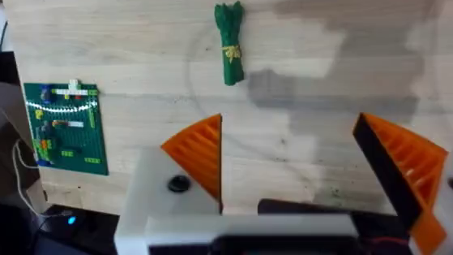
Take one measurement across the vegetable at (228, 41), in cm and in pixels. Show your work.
True size ≈ 9.7 cm
Endpoints: (228, 5), (229, 85)
Size in the image = sqrt((229 - 228)^2 + (85 - 5)^2) = 80 px
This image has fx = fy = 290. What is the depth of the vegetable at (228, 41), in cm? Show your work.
Depth = focal length * true size / size in the image = 290 * 9.7 / 80 = 35.2 cm
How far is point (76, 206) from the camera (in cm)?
57.1
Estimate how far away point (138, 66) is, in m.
0.45
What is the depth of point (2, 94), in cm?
66.3
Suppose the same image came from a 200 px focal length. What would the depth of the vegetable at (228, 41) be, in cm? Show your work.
Depth = focal length * true size / size in the image = 200 * 9.7 / 80 = 24.2 cm
